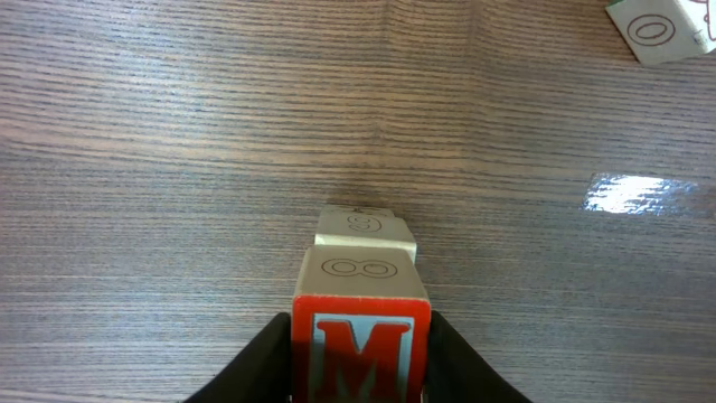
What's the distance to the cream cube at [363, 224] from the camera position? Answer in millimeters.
127 millimeters
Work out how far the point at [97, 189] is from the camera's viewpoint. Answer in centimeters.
16.0 centimeters
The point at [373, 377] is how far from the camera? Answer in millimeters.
81 millimeters
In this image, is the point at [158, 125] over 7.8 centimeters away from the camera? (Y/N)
Y
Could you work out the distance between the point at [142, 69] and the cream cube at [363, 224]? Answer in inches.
4.5 inches
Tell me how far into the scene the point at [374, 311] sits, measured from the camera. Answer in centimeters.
7.9 centimeters
